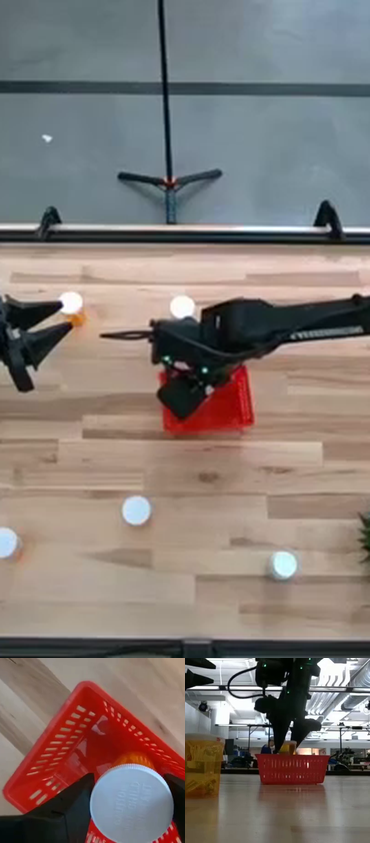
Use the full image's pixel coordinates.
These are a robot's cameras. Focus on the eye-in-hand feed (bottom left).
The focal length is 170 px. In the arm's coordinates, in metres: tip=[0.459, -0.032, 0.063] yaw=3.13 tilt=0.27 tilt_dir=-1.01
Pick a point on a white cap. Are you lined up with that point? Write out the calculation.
White cap: pixel (98, 803)
Where the gripper would land: (131, 779)
Gap right in the image ~ -0.015 m
Gap up in the image ~ -0.005 m
Image right, in the arm's axes = (cos(yaw), sin(yaw)) = (cos(3.13), sin(3.13)) = (-1.000, 0.012)
Image up, in the arm's axes = (-sin(yaw), cos(yaw)) = (-0.012, -1.000)
Move = gap right * image right + gap up * image up = -0.015 * (-1.000, 0.012) + (-0.005) * (-0.012, -1.000) = (0.015, 0.005) m
New position = tip + move = (0.459, -0.032) + (0.015, 0.005) = (0.474, -0.027) m
Distance to move = sqrt(0.015**2 + 0.005**2) = 0.016 m
Lined up (within 0.02 m)? 0.016 < 0.02, so yes
